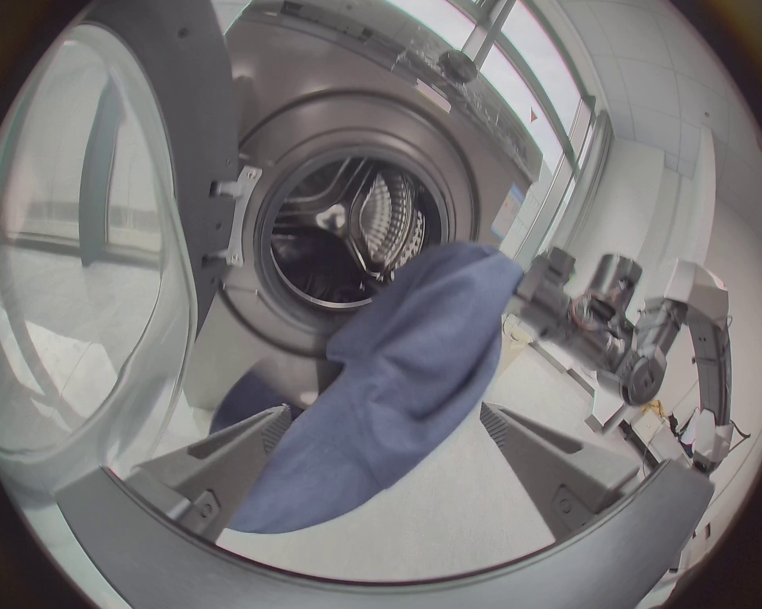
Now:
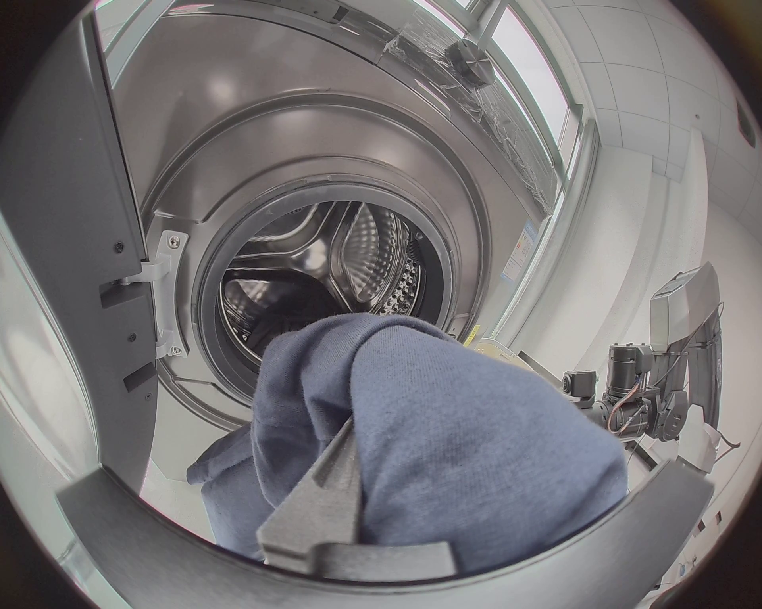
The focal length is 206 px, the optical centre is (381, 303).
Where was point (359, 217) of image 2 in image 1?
[374, 186]
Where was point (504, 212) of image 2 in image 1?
[490, 175]
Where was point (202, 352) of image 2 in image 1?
[256, 262]
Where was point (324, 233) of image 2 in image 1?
[345, 198]
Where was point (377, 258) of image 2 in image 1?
[389, 221]
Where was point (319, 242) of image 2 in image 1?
[341, 205]
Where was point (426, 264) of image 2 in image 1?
[427, 213]
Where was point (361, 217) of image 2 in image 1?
[376, 185]
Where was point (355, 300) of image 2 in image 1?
[370, 261]
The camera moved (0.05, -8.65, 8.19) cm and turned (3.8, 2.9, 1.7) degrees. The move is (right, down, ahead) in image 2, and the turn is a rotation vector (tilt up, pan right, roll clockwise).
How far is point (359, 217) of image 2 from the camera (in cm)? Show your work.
Match in image 1: (374, 186)
Lens distortion: too large to triangulate
Estimated depth: about 47.7 cm
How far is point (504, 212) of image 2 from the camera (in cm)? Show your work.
Match in image 1: (490, 175)
Lens distortion: too large to triangulate
Estimated depth: about 24.9 cm
